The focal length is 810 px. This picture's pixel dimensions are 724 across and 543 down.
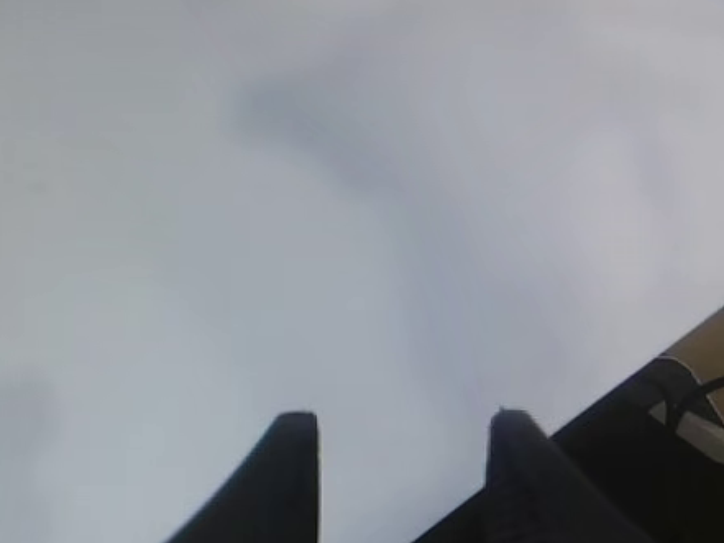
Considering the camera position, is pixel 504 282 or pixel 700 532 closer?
pixel 504 282

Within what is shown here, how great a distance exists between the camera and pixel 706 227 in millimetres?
348

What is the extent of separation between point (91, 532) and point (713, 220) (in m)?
0.282

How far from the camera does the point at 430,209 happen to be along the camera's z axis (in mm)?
335

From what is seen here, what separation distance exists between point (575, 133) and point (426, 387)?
128mm

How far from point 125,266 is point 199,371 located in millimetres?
50

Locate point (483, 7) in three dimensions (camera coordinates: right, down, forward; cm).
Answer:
(5.3, -11.5, 34.9)

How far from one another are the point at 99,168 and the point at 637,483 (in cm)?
55.9

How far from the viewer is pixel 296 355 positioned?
0.321 meters

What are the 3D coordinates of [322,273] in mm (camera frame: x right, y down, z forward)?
(-16, 1, 327)

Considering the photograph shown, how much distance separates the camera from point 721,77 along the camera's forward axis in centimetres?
35.8

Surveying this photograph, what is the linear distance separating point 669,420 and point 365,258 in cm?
62.8

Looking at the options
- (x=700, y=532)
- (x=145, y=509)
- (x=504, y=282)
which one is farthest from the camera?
(x=700, y=532)

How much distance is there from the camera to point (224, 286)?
32.1 cm

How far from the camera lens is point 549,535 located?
0.084 meters

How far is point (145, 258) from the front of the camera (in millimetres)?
319

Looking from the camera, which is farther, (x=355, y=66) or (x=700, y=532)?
(x=700, y=532)

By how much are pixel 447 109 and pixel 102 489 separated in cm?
20.3

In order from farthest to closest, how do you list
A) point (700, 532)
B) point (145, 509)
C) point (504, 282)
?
point (700, 532)
point (504, 282)
point (145, 509)

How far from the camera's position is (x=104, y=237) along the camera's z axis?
31.9 centimetres

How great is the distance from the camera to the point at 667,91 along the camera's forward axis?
1.163 feet

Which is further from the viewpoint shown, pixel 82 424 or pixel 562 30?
pixel 562 30

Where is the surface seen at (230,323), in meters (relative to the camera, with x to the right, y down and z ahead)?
(-0.051, 0.021, 0.320)
